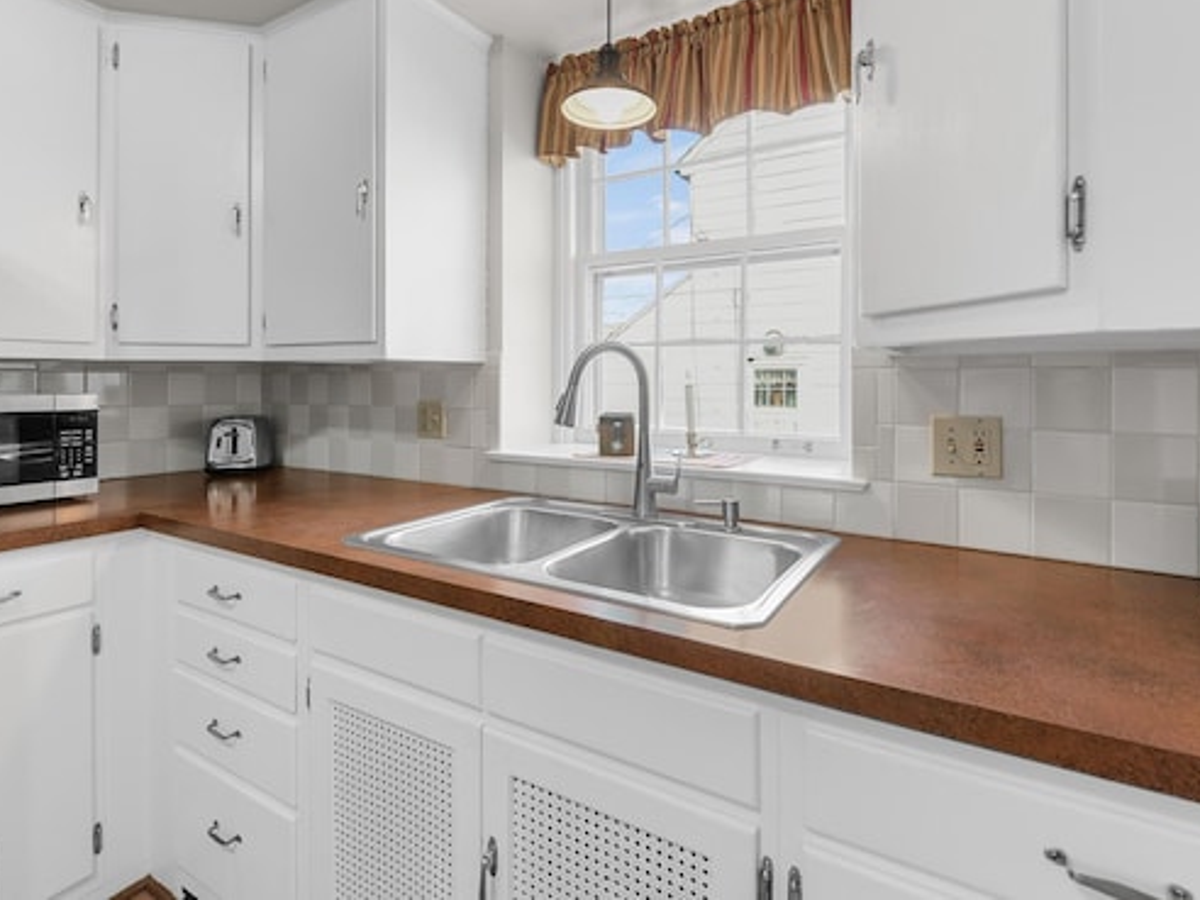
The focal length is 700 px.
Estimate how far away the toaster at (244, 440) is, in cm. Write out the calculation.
Edge pixels: (206, 443), (275, 443)
Real size: about 22.8 cm
Size in the image = 275 - 206 = 69 px
Depth = focal length * real size / size in the image = 700 * 22.8 / 69 = 231.3 cm
